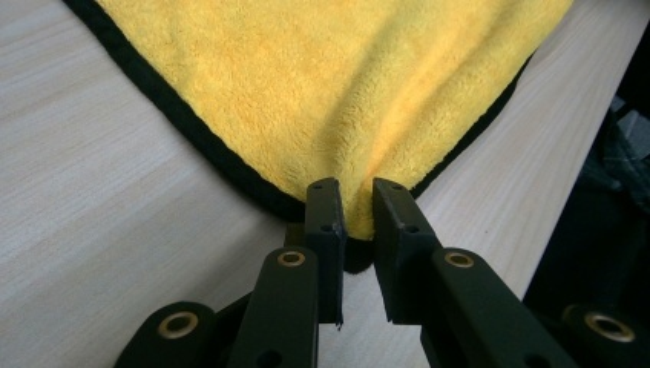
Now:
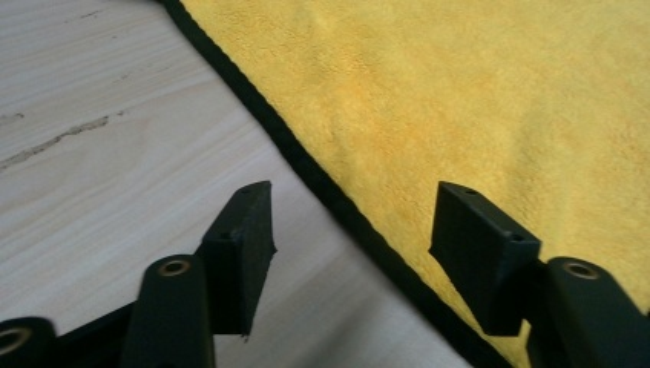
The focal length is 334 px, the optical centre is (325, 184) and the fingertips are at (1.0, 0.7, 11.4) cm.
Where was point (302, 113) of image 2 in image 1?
[134, 11]
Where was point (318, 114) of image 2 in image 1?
[154, 14]
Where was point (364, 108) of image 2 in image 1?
[212, 15]
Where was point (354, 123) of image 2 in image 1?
[199, 28]
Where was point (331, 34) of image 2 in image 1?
out of view
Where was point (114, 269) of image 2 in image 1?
out of view
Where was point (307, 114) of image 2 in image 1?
[141, 13]
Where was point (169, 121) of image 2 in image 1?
out of view
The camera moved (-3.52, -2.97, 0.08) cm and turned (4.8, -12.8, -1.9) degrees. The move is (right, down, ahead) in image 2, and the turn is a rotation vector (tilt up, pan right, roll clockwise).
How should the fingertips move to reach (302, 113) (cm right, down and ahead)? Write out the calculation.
Same point in image 1: (134, 11)
Lens distortion: small
Corrected for the turn = (134, 11) rotated by (-4.8, 12.8, 1.9) degrees = (233, 54)
Disparity in x = 233 − 302 = -69 px
Pixels from centre = 233 − 325 = -92 px
Depth = (focal length × move right − pixels from centre × move ahead) / disparity = (334 × (-3.52) − (-92) × 0.08) / (-69) = (-1175.68 − (-7.36)) / (-69) = -1168.32 / (-69) = 16.9 cm
Right of the camera = (x − centre x) × depth / focal length = (302 − 325) × 16.9 / 334 = -1.2 cm
Down from the camera = (y − centre y) × depth / focal length = (113 − 184) × 16.9 / 334 = -3.6 cm
Offset = (right, down, depth) − fingertips = (-1.2, -3.6, 16.9) − (1.0, 0.7, 11.4) = (-2.2, -4.3, 5.5) cm
Would the fingertips close on that exact spot? no
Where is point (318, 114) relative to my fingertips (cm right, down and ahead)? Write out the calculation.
Same point in image 1: (154, 14)
Lens distortion: small
Corrected for the turn = (154, 14) rotated by (-4.8, 12.8, 1.9) degrees = (249, 56)
Disparity in x = 249 − 318 = -69 px
Pixels from centre = 249 − 325 = -76 px
Depth = (focal length × move right − pixels from centre × move ahead) / disparity = (334 × (-3.52) − (-76) × 0.08) / (-69) = (-1175.68 − (-6.08)) / (-69) = -1169.6 / (-69) = 17.0 cm
Right of the camera = (x − centre x) × depth / focal length = (318 − 325) × 17.0 / 334 = -0.4 cm
Down from the camera = (y − centre y) × depth / focal length = (114 − 184) × 17.0 / 334 = -3.6 cm
Offset = (right, down, depth) − fingertips = (-0.4, -3.6, 17.0) − (1.0, 0.7, 11.4) = (-1.4, -4.3, 5.6) cm
Would the fingertips close on that exact spot? no
